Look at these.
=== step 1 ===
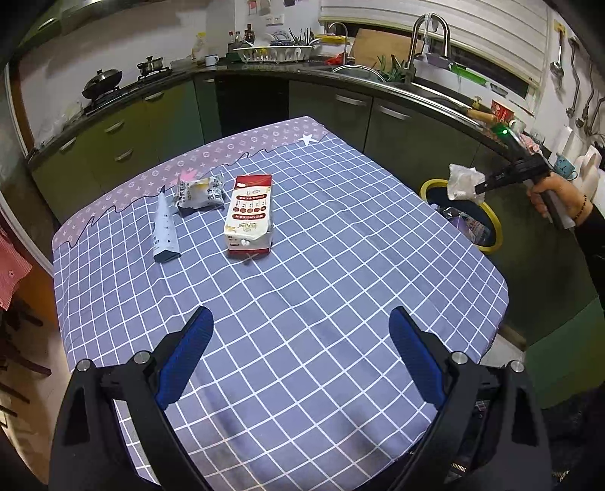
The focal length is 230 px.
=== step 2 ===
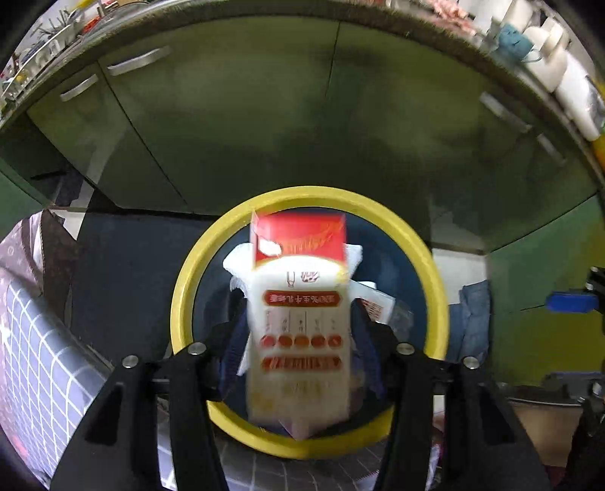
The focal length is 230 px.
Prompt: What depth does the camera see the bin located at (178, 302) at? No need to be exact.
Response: Roughly 6 inches from the viewpoint.

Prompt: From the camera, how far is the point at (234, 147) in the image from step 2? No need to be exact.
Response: The depth is 18 inches.

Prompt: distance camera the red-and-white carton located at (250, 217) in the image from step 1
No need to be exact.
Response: Close to 11 inches.

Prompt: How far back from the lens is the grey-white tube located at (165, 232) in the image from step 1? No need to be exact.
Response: Maybe 10 inches.

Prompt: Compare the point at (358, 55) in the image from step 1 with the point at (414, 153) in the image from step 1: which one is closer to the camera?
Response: Should be the point at (414, 153) in the image from step 1.

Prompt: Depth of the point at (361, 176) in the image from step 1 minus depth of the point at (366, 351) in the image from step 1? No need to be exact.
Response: Roughly 7 inches farther from the camera.

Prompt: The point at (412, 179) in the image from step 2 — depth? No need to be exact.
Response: That's 19 inches.

